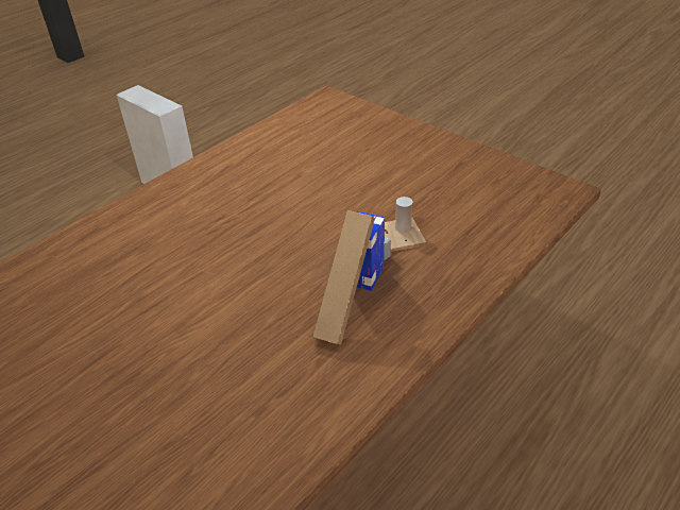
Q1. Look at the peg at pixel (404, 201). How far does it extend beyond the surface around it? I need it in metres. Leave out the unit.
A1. 0.07

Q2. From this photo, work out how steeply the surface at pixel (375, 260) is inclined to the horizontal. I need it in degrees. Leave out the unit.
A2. 90

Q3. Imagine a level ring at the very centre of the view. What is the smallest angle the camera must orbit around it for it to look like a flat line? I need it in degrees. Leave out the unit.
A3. 41

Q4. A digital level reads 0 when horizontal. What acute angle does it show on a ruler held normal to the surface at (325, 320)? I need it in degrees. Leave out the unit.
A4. 49

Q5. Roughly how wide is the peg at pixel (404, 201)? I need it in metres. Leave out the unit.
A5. 0.03

